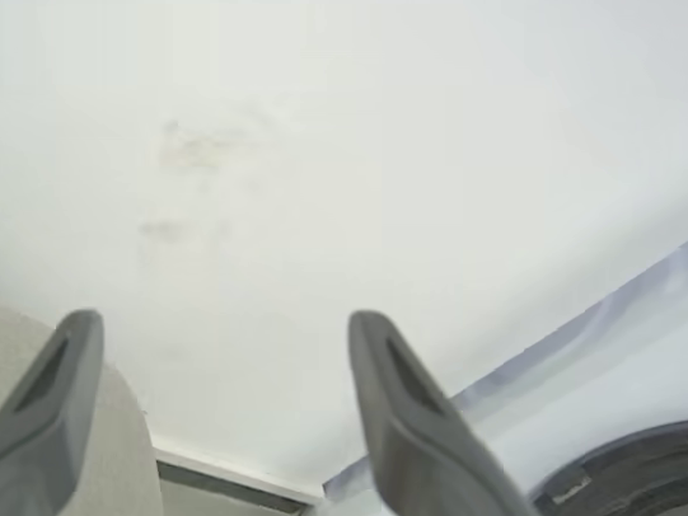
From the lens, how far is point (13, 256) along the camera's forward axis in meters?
0.536

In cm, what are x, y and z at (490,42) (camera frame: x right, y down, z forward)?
(11.7, -17.8, 55.6)

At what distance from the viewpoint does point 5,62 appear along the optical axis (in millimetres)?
435

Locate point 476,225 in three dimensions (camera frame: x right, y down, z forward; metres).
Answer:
(0.133, -0.033, 0.687)

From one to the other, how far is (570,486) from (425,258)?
28.2 centimetres

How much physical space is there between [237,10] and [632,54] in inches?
13.85

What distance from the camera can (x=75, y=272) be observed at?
57.2 centimetres

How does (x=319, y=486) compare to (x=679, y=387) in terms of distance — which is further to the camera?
(x=319, y=486)

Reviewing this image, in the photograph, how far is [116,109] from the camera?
0.487 meters

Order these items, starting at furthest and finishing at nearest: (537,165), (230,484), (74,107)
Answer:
(230,484) > (537,165) > (74,107)

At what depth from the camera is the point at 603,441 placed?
0.702 m

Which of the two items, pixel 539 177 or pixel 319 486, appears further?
pixel 319 486

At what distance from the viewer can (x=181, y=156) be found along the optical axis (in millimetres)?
532

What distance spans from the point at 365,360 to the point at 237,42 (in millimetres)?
437

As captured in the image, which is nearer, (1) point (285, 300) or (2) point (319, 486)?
(1) point (285, 300)

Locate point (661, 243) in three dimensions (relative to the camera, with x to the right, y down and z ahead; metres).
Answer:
(0.350, -0.015, 0.778)

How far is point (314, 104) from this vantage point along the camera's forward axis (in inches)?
21.32

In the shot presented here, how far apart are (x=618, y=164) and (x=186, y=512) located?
655mm

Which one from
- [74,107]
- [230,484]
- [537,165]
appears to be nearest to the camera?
[74,107]

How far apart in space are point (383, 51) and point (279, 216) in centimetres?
17.5

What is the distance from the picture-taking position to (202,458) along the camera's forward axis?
828 millimetres

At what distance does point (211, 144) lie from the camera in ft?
1.752

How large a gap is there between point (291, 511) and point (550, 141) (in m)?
0.651
